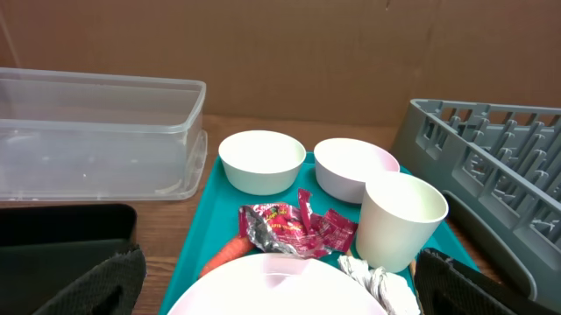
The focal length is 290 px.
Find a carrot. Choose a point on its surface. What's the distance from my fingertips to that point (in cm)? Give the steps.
Where the fingertips would meet: at (278, 259), depth: about 9.5 cm
Carrot: at (238, 246), depth: about 28.3 cm
Forward = object depth - fingertip depth = 28.3 - 9.5 = 18.8 cm
Right of the fingertips: about -4.1 cm
Down from the fingertips: about 5.4 cm
Straight-line distance = sqrt(forward^2 + right^2 + down^2) = sqrt(18.8^2 + (-4.1)^2 + 5.4^2) = 20.0 cm
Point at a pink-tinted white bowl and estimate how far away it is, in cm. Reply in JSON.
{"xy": [351, 158], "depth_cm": 44.2}
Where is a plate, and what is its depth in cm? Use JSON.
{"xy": [266, 283], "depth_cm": 26.1}
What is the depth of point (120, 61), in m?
0.545
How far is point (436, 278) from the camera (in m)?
0.083
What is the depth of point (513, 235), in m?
0.293
